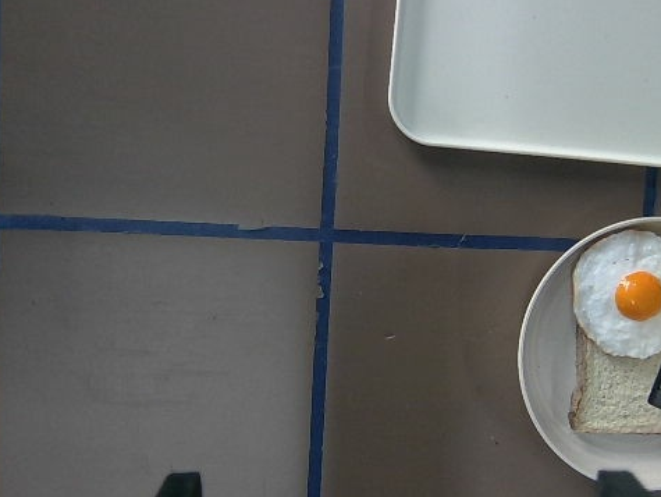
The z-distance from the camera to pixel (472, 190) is 47.3 centimeters.
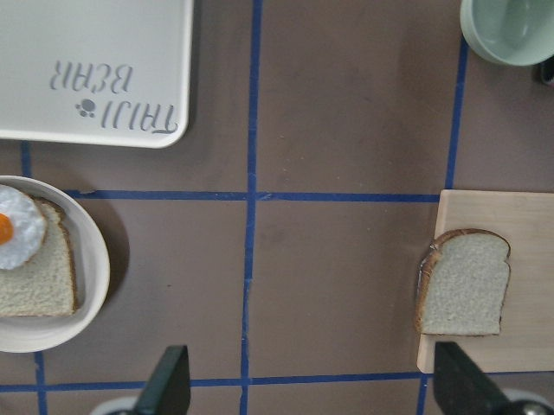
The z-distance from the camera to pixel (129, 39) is 41.8 centimeters.
